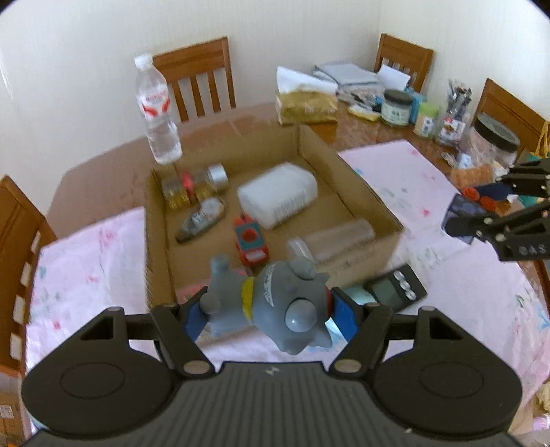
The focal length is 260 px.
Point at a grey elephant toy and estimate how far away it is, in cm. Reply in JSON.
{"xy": [287, 301], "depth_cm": 12.1}
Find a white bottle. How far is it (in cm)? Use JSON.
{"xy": [151, 89], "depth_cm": 36.2}
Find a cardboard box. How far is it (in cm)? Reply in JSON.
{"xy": [174, 266], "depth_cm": 29.6}
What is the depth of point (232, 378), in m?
0.055
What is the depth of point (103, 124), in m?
0.996
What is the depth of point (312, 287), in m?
0.130
